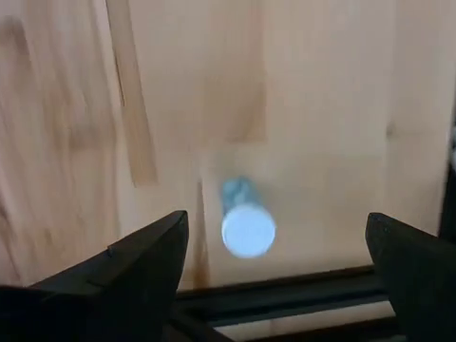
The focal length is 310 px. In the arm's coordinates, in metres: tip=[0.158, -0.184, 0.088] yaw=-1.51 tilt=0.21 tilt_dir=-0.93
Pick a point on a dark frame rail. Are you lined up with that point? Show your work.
Dark frame rail: pixel (331, 291)
Where the gripper would land: (243, 165)
Gap right in the picture ≈ 0.064 m
Gap up in the picture ≈ -0.098 m
Picture right, in the arm's axes = (cos(yaw), sin(yaw)) = (cos(-1.51), sin(-1.51)) = (0.061, -0.998)
Picture up, in the arm's axes = (-sin(yaw), cos(yaw)) = (0.998, 0.061)
Move = gap right × picture right + gap up × picture up = 0.064 × (0.061, -0.998) + (-0.098) × (0.998, 0.061) = (-0.094, -0.070) m
Goal = tip + move = (0.158, -0.184) + (-0.094, -0.070) = (0.064, -0.254) m
Length of the move = √((-0.094)² + (-0.070)²) = 0.117 m
Lined up (within 0.02 m)? 0.117 ≥ 0.02, so no
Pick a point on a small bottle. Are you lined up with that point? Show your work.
Small bottle: pixel (246, 220)
Where the gripper would land: (243, 165)
Gap right in the picture ≈ -0.007 m
Gap up in the picture ≈ -0.015 m
Picture right, in the arm's axes = (cos(yaw), sin(yaw)) = (cos(-1.51), sin(-1.51)) = (0.061, -0.998)
Picture up, in the arm's axes = (-sin(yaw), cos(yaw)) = (0.998, 0.061)
Move = gap right × picture right + gap up × picture up = -0.007 × (0.061, -0.998) + (-0.015) × (0.998, 0.061) = (-0.015, 0.006) m
Goal = tip + move = (0.158, -0.184) + (-0.015, 0.006) = (0.143, -0.178) m
Length of the move = √((-0.015)² + 0.006²) = 0.016 m
Lined up (within 0.02 m)? 0.016 < 0.02, so yes
